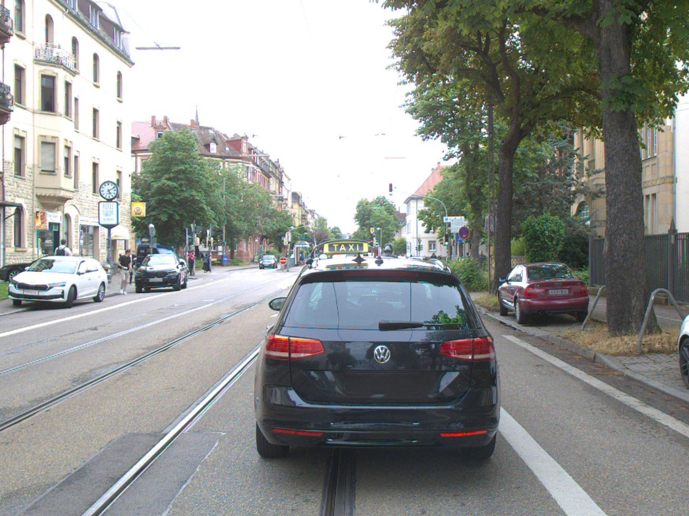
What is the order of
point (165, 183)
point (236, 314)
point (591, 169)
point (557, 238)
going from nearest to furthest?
1. point (236, 314)
2. point (557, 238)
3. point (591, 169)
4. point (165, 183)

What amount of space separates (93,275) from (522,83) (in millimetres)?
14986

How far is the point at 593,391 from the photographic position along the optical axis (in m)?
8.99

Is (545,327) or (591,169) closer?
(545,327)

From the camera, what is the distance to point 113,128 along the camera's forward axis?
54.9 meters

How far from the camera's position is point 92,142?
50479mm

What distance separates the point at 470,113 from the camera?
3166 centimetres

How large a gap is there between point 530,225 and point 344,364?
3208 centimetres

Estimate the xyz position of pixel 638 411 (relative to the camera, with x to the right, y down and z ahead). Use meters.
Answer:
(3.05, 1.52, 7.78)

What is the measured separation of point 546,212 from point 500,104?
14001 mm

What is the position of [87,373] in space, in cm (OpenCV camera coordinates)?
(-332, 142, 1004)

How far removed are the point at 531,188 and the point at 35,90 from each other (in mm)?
26575

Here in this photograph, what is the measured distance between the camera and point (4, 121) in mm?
36504

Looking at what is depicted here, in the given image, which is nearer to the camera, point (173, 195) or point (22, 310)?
point (22, 310)

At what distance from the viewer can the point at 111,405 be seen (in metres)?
7.75

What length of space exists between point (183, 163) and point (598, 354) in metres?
68.1

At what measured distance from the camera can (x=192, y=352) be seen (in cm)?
1196

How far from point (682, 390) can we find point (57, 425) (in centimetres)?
691

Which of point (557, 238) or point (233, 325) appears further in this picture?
point (557, 238)

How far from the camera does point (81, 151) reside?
48.6m

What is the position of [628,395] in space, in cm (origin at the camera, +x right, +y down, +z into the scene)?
(331, 153, 874)

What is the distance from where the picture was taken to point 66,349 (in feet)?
41.3

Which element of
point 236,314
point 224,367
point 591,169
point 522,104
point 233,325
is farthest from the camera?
point 591,169
